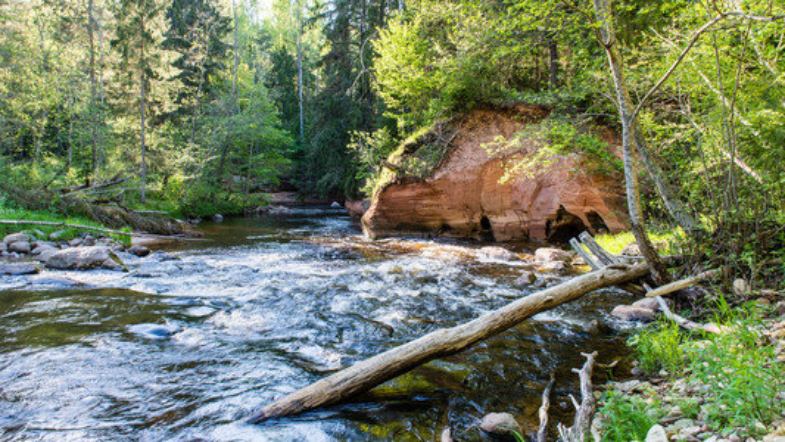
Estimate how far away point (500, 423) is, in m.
2.951
